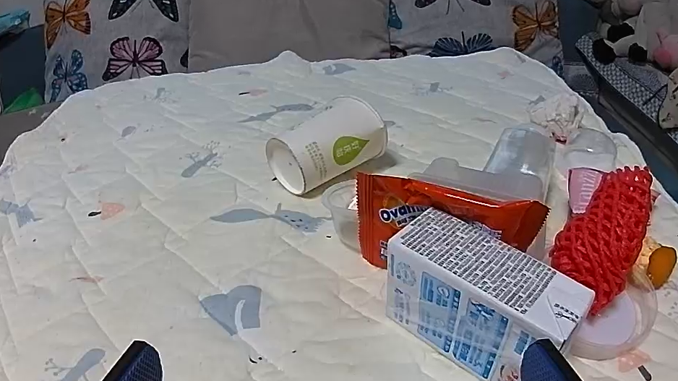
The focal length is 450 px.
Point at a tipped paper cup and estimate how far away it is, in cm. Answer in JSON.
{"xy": [328, 153], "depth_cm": 35.3}
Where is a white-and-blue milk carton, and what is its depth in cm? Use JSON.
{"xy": [476, 299], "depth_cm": 20.3}
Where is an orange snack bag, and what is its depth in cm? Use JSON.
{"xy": [502, 215], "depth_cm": 22.7}
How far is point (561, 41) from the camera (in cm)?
128.8
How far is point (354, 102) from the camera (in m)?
0.378
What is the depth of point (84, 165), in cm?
45.1
